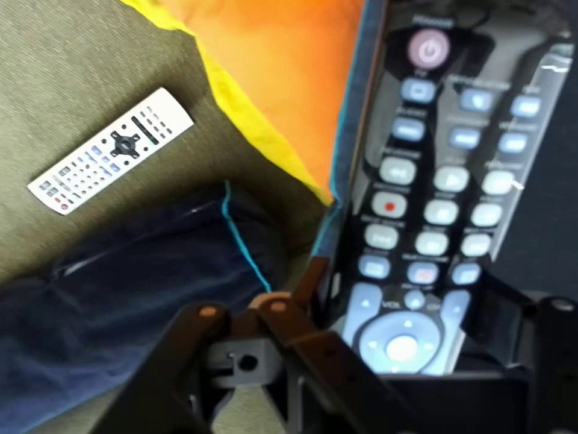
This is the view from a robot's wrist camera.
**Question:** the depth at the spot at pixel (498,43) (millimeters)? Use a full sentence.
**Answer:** The camera sees the spot at pixel (498,43) at a depth of 106 mm.

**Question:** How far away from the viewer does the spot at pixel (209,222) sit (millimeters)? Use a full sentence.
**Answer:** The depth of the spot at pixel (209,222) is 491 mm.

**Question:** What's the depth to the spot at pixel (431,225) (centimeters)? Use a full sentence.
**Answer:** The estimated depth of the spot at pixel (431,225) from the camera is 12.6 cm.

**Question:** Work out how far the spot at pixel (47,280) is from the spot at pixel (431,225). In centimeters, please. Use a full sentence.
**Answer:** The real-world distance between the spot at pixel (47,280) and the spot at pixel (431,225) is approximately 49.3 cm.

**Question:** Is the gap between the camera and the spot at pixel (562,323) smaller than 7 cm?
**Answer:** no

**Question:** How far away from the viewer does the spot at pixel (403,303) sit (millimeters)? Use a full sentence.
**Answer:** The spot at pixel (403,303) appears at a camera distance of 135 mm.

